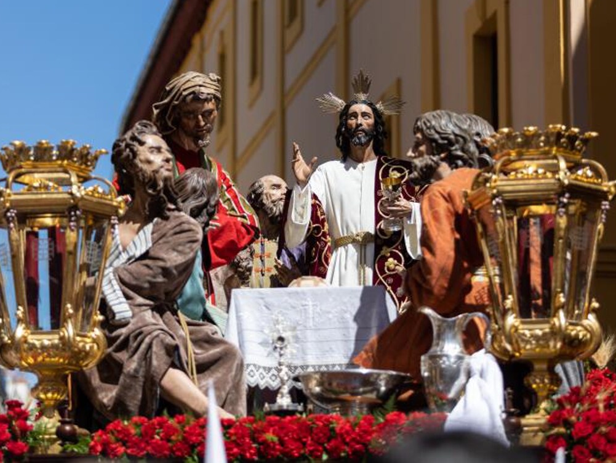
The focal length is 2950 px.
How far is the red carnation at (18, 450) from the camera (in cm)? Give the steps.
Endpoints: (5, 449), (28, 449)
Actual size ≈ 10.1 cm
Size in pixels = 28 − 5 = 23 px
Depth = focal length × actual size / size in pixels = 2950 × 10.1 / 23 = 1295.4 cm
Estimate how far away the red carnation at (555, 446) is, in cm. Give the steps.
Endpoints: (544, 445), (568, 445)
Actual size ≈ 10.0 cm
Size in pixels = 568 − 544 = 24 px
Depth = focal length × actual size / size in pixels = 2950 × 10.0 / 24 = 1229.2 cm
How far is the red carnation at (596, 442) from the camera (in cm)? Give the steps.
Endpoints: (586, 439), (610, 442)
Actual size ≈ 10.3 cm
Size in pixels = √((610 − 586)² + (442 − 439)²) = 24 px
Depth = focal length × actual size / size in pixels = 2950 × 10.3 / 24 = 1266.0 cm
